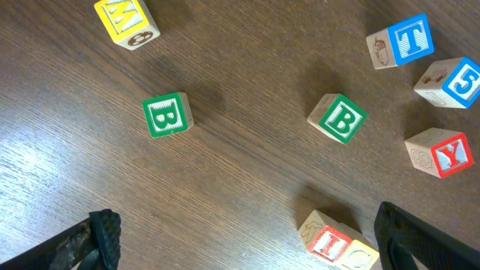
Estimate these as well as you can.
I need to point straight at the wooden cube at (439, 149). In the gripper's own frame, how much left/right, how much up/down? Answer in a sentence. The sideways and vertical offset from the gripper's axis to the wooden cube at (439, 149) is 165 mm right and 26 mm down.
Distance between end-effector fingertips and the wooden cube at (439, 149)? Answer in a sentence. The wooden cube at (439, 149) lies roughly 197 mm from the fingertips.
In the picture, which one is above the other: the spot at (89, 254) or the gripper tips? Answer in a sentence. In the picture, the gripper tips are above the spot at (89, 254).
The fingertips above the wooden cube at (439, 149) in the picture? No.
